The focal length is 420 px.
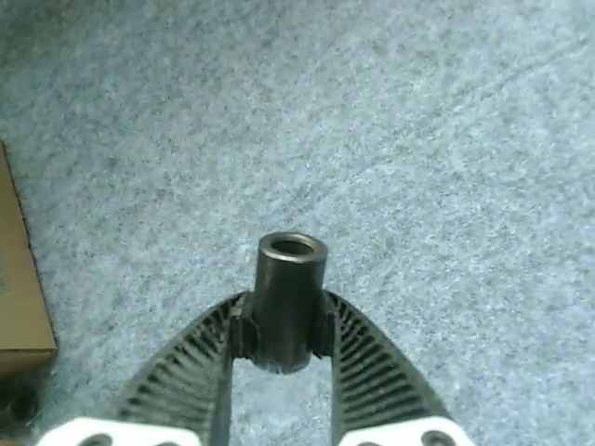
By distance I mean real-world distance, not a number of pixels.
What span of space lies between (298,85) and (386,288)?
119 millimetres

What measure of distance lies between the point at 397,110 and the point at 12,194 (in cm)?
23.0

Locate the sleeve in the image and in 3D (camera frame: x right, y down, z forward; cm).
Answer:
[289,289], at (-0.4, 1.6, 10.0)

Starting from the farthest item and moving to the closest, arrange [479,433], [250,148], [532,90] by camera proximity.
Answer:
1. [250,148]
2. [532,90]
3. [479,433]

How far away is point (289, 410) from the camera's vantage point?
187 mm

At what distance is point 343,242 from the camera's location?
20.0cm

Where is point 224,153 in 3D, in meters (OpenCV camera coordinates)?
(-0.046, -0.038, 0.229)

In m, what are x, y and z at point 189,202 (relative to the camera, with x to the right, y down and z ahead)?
(-0.064, -0.012, 0.227)

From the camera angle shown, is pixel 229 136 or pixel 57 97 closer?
pixel 229 136

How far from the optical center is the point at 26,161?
0.26m

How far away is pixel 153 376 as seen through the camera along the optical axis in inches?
3.33

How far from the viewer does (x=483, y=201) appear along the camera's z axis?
0.19m

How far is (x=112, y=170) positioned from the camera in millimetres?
245

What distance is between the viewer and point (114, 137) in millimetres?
251

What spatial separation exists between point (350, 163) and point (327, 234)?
3.8cm

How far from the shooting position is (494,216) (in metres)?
0.19

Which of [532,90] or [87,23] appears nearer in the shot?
[532,90]

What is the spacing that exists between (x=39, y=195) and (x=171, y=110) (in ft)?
0.32
